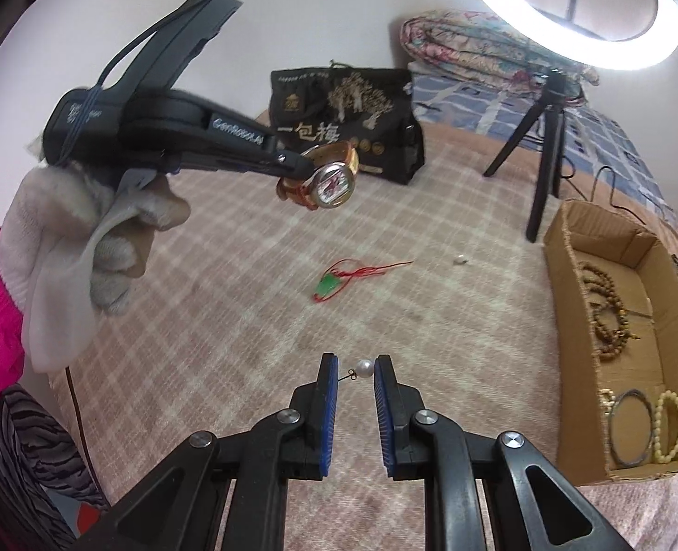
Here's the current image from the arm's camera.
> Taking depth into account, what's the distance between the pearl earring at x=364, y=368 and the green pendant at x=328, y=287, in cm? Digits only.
14.1
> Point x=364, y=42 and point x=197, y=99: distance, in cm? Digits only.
97.0
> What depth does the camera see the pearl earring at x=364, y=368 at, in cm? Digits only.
12.2
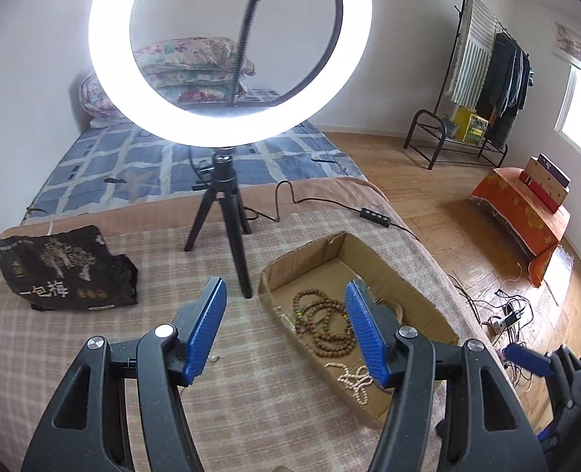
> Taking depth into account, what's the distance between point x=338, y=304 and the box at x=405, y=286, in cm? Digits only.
10.2
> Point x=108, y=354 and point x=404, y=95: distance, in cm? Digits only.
223.1
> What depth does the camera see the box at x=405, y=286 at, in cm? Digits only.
32.9
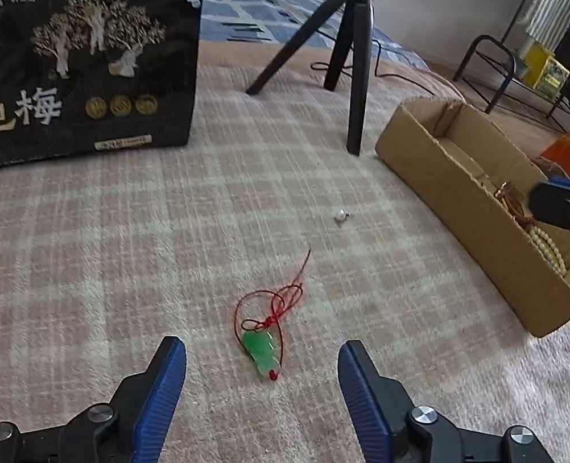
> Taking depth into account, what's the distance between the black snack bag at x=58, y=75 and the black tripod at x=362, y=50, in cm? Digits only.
26.4
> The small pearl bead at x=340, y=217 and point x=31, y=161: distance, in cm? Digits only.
26.0
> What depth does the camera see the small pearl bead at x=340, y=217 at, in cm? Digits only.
27.6
